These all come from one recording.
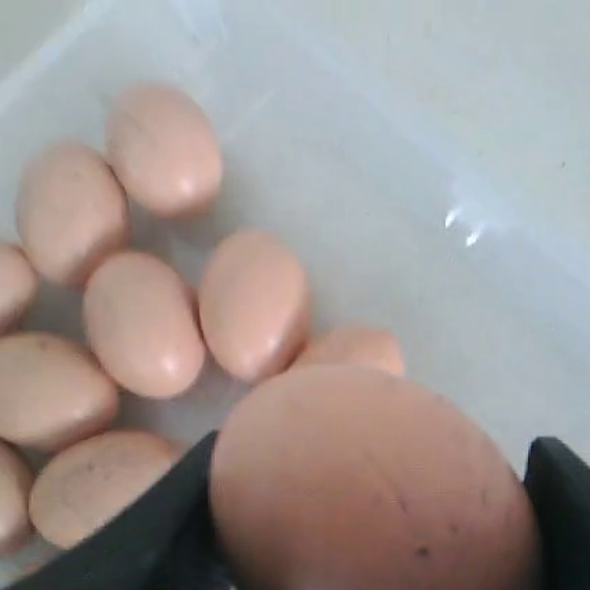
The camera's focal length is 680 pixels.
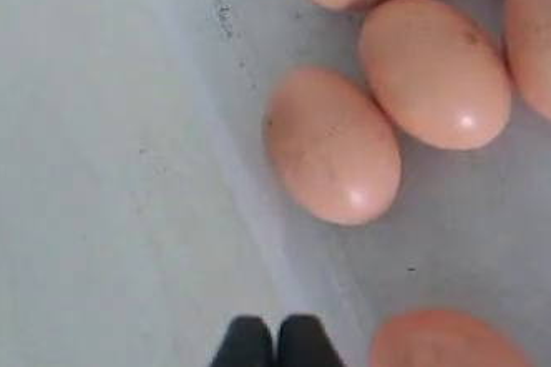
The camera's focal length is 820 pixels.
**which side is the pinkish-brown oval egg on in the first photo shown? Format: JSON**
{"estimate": "left"}

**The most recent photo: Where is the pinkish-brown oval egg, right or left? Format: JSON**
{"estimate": "right"}

